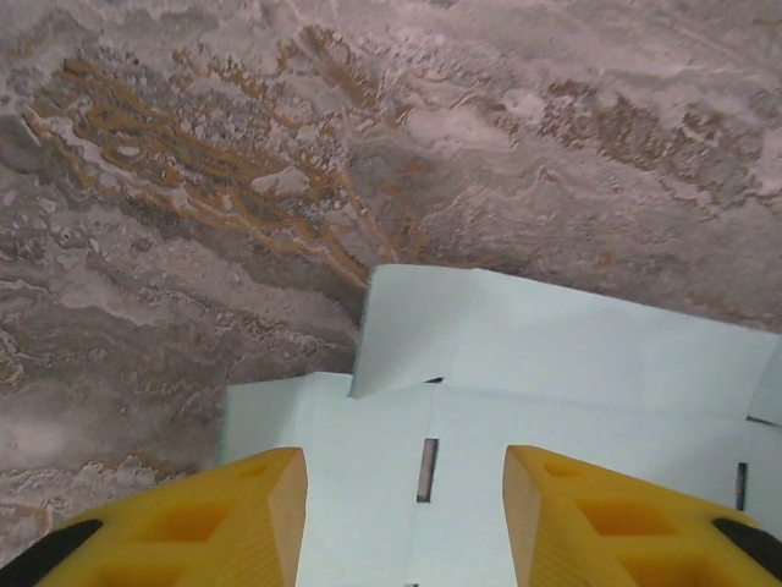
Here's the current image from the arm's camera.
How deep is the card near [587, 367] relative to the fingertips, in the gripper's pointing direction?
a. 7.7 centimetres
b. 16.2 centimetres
a
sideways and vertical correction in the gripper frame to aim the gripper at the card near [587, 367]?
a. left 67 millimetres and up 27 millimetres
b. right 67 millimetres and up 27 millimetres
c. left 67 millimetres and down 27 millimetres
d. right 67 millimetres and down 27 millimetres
d
